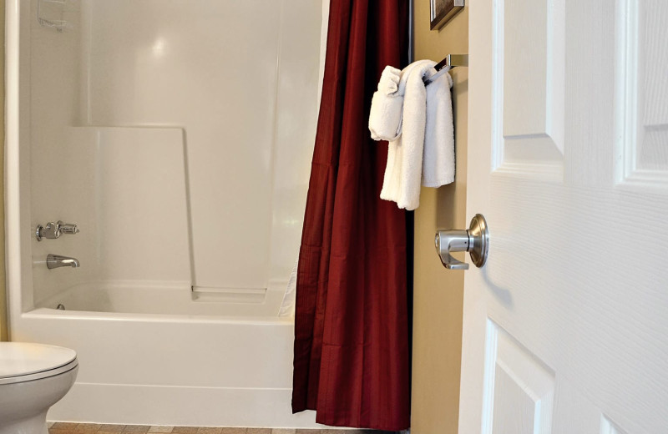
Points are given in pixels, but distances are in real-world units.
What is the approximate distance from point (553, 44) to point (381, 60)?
1.66 meters

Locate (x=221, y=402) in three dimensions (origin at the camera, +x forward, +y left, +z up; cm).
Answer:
(258, 45, -74)

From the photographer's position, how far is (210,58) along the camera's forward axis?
333cm

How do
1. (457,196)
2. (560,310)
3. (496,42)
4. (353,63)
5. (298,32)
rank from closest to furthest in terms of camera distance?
(560,310) < (496,42) < (457,196) < (353,63) < (298,32)

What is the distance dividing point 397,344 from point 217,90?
1.73m

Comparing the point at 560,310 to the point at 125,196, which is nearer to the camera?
the point at 560,310

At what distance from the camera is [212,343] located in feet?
8.40

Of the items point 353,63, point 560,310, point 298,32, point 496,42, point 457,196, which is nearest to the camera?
point 560,310

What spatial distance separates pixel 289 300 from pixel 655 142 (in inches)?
88.9

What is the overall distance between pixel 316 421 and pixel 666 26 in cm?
210

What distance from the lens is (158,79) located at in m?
3.33

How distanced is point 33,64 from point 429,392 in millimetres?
2083

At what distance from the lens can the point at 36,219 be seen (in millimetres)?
2740

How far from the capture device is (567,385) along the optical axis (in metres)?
0.61

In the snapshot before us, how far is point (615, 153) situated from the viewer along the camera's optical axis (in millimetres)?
525

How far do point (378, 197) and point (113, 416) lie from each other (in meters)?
1.38

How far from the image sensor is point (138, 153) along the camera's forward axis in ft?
10.8

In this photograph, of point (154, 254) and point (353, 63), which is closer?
point (353, 63)

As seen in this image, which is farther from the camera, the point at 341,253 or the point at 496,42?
the point at 341,253

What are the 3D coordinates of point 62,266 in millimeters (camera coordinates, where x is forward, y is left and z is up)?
(2955, 1240, -227)

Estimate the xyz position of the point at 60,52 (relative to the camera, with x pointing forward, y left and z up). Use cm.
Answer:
(303, 128, 77)

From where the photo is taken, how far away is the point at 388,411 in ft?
7.54

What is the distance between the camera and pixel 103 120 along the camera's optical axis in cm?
334
